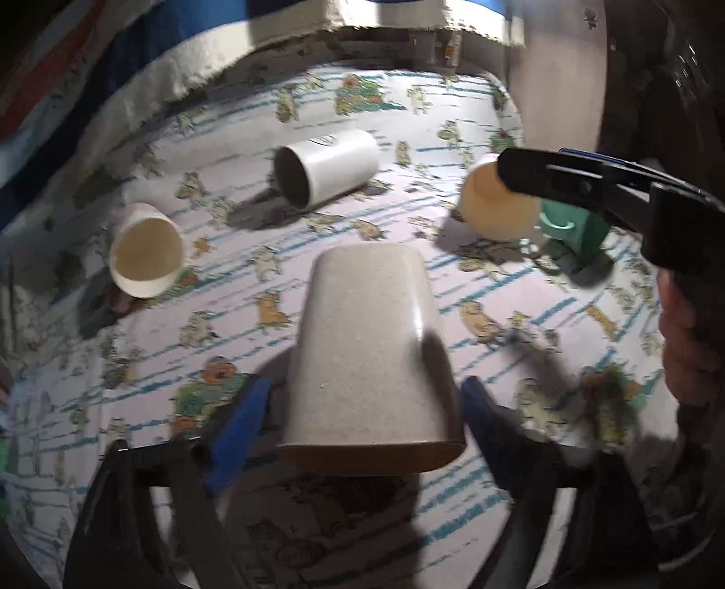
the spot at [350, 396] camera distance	0.084 m
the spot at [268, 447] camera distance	0.135 m
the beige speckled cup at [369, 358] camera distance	0.094 m
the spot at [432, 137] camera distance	0.372 m
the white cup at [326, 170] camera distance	0.266 m
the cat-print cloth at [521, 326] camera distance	0.175 m
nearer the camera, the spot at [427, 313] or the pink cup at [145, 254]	The spot at [427, 313]
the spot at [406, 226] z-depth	0.268 m
